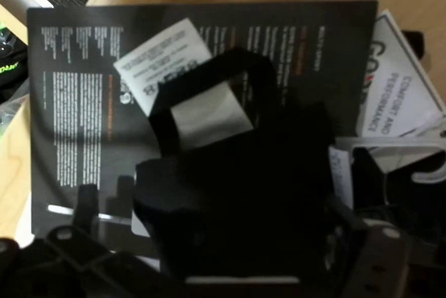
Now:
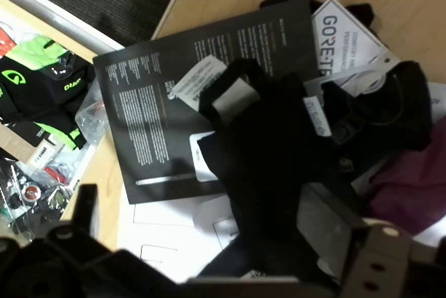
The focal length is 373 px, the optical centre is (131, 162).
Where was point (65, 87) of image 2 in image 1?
[0, 69]
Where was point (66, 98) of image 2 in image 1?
[0, 83]
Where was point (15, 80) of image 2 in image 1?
out of view
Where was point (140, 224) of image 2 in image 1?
hidden
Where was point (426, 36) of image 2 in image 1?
out of view
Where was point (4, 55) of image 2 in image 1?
out of view
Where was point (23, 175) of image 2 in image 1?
out of view
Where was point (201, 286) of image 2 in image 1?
on the gripper
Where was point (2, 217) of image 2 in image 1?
out of view
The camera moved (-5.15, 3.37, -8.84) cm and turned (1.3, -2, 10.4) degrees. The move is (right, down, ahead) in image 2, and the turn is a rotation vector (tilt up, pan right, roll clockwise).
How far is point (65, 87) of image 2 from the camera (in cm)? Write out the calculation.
Same point in image 1: (0, 69)
Lens distortion: small
With the camera's turn undone = (0, 69) rotated by (-1.3, 2, -10.4) degrees = (1, 102)
Disparity in x = 1 - 65 = -64 px
Pixels from centre = 1 - 131 = -130 px
Depth = (focal length · move right - pixels from centre · move ahead) / disparity = (373 · (-5.15) - (-130) · (-8.84)) / (-64) = (-1920.95 - 1149.2) / (-64) = -3070.15 / (-64) = 48.0 cm
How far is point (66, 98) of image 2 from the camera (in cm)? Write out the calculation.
Same point in image 1: (0, 83)
Lens distortion: small
With the camera's turn undone = (0, 83) rotated by (-1.3, 2, -10.4) degrees = (4, 116)
Disparity in x = 4 - 66 = -62 px
Pixels from centre = 4 - 131 = -127 px
Depth = (focal length · move right - pixels from centre · move ahead) / disparity = (373 · (-5.15) - (-127) · (-8.84)) / (-62) = (-1920.95 - 1122.68) / (-62) = -3043.63 / (-62) = 49.1 cm
